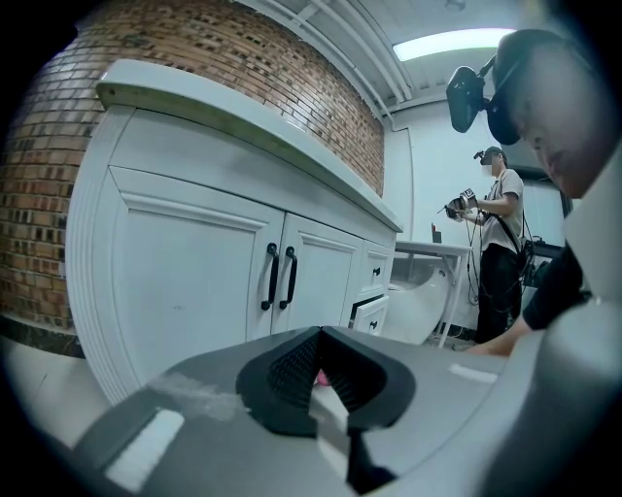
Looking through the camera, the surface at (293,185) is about 0.27 metres away.
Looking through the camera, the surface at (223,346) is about 0.21 metres away.
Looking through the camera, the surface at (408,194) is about 1.51 metres away.
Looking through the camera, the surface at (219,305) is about 0.20 metres away.
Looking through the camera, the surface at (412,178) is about 1.48 metres away.
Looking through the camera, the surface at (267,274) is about 0.26 metres away.
